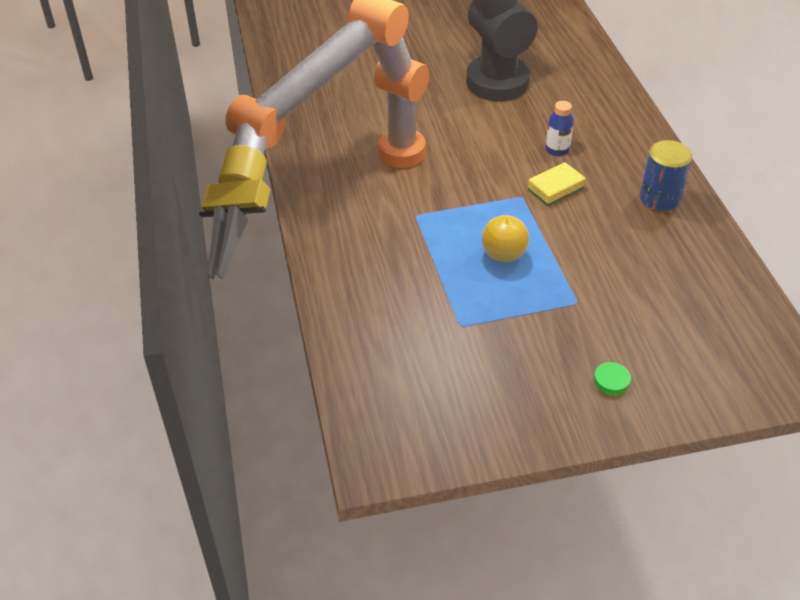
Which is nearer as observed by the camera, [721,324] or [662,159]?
[721,324]

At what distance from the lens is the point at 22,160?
2.910 m

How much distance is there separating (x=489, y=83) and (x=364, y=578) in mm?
1035

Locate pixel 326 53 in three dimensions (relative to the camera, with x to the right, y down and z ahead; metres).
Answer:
(-0.120, -0.403, 1.600)

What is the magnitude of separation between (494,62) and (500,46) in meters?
0.061

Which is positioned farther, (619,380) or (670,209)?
(670,209)

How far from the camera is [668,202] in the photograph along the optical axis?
1751 mm

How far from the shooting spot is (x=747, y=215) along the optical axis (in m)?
2.730

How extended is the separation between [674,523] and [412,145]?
0.966 metres

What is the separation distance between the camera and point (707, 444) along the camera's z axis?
1.433 m

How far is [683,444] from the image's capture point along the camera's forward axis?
1.421 meters

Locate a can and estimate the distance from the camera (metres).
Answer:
(665, 175), 1.708 metres

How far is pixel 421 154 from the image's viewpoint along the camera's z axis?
1855 millimetres

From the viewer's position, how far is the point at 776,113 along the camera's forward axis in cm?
306.0

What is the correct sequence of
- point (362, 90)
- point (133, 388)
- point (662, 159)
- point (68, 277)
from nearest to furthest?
1. point (662, 159)
2. point (362, 90)
3. point (133, 388)
4. point (68, 277)

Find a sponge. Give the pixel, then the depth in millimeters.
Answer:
[556,184], 1784 millimeters

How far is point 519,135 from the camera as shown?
1929 millimetres

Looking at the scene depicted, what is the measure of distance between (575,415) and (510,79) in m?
0.828

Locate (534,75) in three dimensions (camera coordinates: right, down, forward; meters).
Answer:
(0.285, -0.475, 2.072)
